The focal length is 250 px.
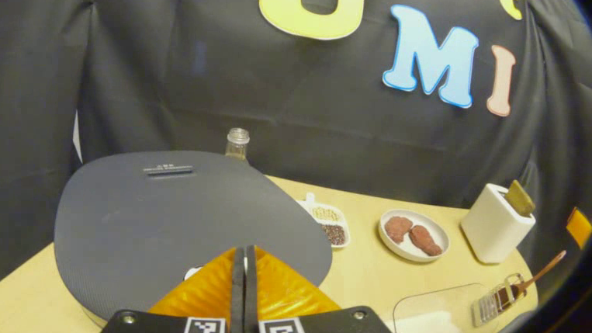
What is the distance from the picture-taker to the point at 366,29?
0.617 meters

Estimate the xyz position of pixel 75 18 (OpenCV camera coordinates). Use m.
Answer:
(-0.630, -0.486, 0.376)

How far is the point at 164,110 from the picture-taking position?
2.176 feet

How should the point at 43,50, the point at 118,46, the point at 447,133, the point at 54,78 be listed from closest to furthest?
the point at 43,50, the point at 54,78, the point at 118,46, the point at 447,133

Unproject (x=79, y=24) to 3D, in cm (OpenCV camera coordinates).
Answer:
(-63.0, -47.3, 40.3)

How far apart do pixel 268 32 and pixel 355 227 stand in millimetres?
638

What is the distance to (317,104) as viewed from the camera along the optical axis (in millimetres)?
716

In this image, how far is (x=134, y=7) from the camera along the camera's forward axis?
480 mm

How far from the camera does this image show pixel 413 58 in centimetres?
65.2

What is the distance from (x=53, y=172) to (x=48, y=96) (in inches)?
10.42

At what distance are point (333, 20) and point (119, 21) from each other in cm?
66.5

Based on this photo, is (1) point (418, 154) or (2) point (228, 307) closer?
(2) point (228, 307)

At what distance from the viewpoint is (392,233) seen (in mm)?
550

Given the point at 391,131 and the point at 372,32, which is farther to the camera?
the point at 391,131

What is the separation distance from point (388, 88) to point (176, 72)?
2.128ft

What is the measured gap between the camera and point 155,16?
1.696 ft

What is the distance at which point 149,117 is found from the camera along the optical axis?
664mm

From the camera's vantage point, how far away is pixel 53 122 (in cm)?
44.3

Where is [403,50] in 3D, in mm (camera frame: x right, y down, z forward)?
(358, -384, 644)

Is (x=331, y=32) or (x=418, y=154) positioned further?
(x=418, y=154)

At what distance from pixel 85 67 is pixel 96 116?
19.0 cm

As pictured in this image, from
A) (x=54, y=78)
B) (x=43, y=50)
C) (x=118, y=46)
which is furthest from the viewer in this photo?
(x=118, y=46)

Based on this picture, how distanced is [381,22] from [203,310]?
82.5 cm
